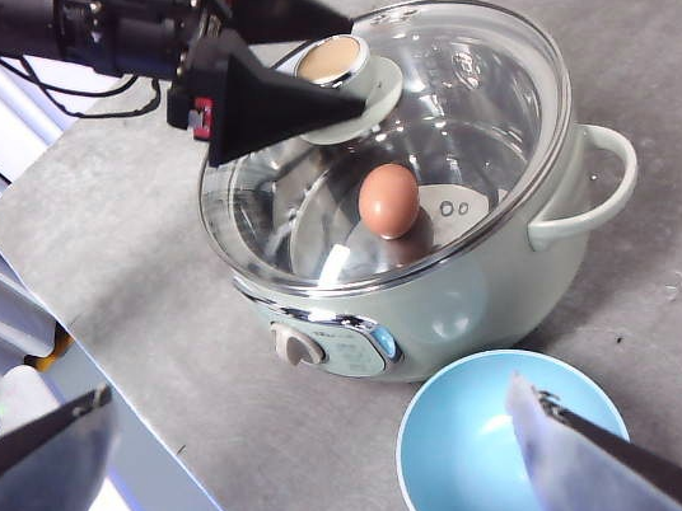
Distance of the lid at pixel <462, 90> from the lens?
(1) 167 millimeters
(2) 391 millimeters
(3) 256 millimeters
(2) 391 millimeters
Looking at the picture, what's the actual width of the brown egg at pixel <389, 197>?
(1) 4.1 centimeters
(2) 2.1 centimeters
(1) 4.1 centimeters
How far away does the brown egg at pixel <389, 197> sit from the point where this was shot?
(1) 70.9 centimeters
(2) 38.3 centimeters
(2) 38.3 centimeters
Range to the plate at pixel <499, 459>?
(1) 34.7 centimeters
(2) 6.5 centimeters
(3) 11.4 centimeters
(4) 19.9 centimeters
(1) 34.7 centimeters
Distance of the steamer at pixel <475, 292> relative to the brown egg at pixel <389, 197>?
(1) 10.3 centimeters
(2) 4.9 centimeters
(1) 10.3 centimeters
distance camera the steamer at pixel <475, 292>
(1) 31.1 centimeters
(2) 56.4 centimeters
(1) 31.1 centimeters
